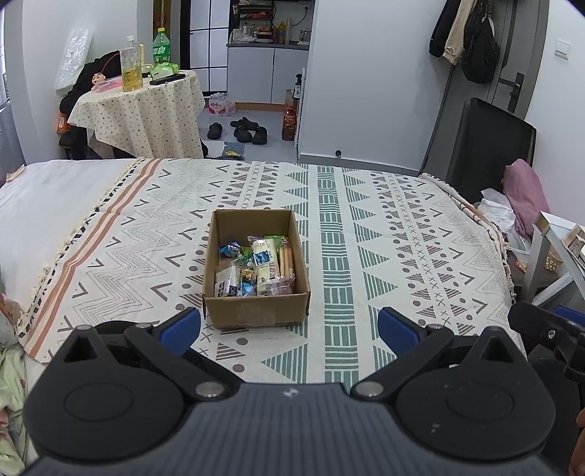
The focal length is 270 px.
[request] Nearer to camera: the patterned blanket at column 146, row 234, or the big bed at column 402, row 227?
[reply] the patterned blanket
[request] At what distance from the camera does the pale yellow packet at column 266, row 263 appear? I need it in centimeters.
[reply] 45.7 cm
[request] At what distance from the camera does point column 452, row 55 appear? I need it in centimeters.
[reply] 100.1 cm
[request] How much extra distance from the camera does the green bottle at column 161, row 42 have compared with the open cardboard box at column 255, row 311? I need it in centimeters.
[reply] 44.7 cm
